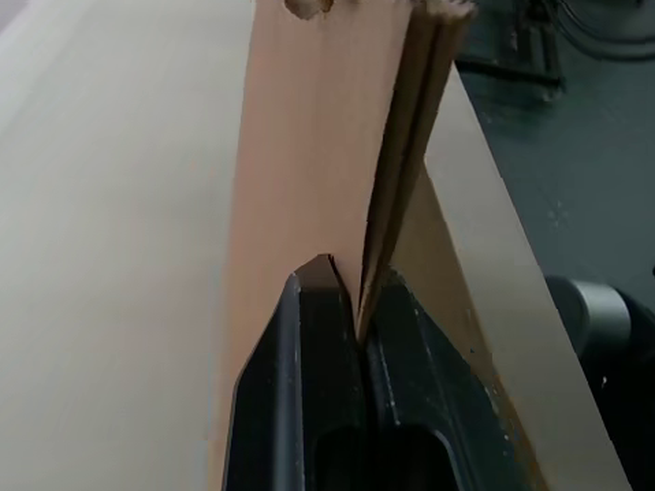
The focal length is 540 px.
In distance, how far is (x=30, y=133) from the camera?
321mm

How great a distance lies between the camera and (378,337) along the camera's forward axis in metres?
0.067

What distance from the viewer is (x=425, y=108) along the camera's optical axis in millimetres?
63

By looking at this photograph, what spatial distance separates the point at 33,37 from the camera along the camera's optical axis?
15.92 inches

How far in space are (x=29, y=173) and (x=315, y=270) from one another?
0.278m

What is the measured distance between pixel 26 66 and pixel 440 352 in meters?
0.408

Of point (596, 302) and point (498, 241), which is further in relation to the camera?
point (596, 302)

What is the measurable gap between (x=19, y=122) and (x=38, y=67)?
7.0cm

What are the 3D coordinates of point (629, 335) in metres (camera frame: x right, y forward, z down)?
(0.222, 0.407, 0.067)

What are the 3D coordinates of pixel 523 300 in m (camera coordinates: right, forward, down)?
(0.092, 0.260, 0.026)

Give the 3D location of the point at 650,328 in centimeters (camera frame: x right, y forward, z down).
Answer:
(23.8, 40.9, 6.2)

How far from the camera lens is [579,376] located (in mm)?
237

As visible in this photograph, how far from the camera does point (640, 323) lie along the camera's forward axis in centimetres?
41.5

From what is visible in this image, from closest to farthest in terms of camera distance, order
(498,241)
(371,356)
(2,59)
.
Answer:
(371,356)
(498,241)
(2,59)

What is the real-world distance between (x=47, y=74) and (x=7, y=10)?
11.7 cm

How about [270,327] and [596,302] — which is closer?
[270,327]

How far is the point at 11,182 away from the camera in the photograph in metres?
0.289

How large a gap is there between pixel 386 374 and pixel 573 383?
7.94 inches

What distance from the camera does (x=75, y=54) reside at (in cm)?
39.4

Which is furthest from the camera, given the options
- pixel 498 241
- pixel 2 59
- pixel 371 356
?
pixel 2 59

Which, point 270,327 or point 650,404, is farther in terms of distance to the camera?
point 650,404

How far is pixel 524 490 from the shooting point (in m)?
0.063
